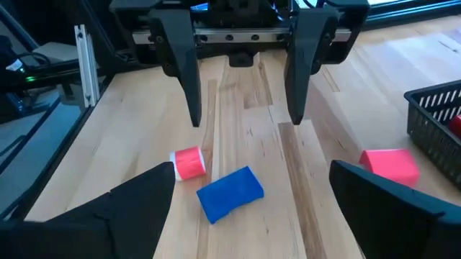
**Is the red block near <391, 162> right of the gripper or left of it?**
right

**Please estimate how far the red block near <391, 162> lies ahead of the gripper tips along its pointing axis. In mm, please.**
~92 mm

